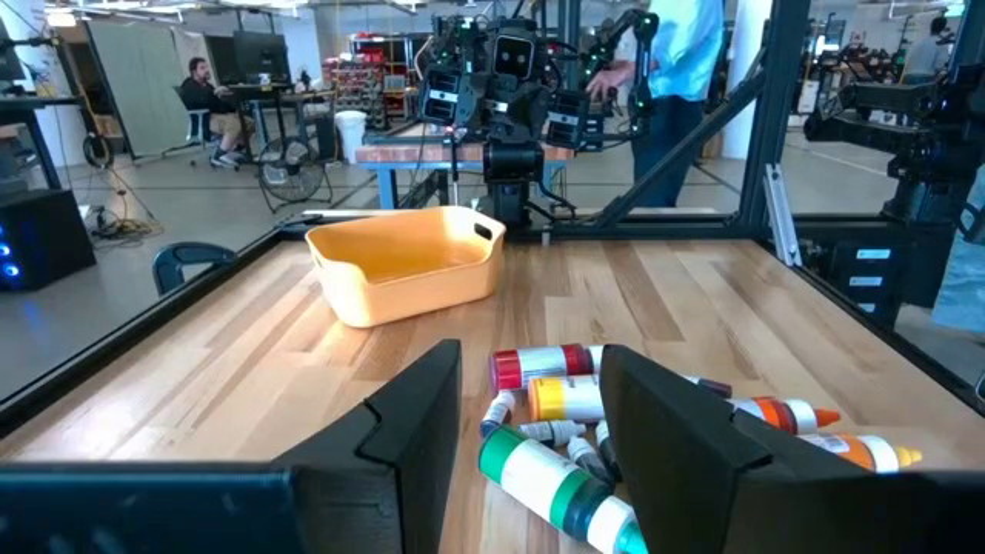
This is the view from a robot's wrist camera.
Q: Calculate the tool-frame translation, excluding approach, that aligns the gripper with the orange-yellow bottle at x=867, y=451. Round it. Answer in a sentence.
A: The gripper should go 21 centimetres to the right and 14 centimetres down.
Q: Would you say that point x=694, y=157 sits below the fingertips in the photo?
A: No.
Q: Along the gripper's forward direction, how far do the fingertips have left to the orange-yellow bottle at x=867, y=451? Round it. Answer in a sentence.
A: I'd say 15 centimetres.
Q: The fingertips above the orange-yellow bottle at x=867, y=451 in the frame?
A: Yes.
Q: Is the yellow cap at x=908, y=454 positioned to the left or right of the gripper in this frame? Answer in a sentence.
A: Pretty sure it's right.
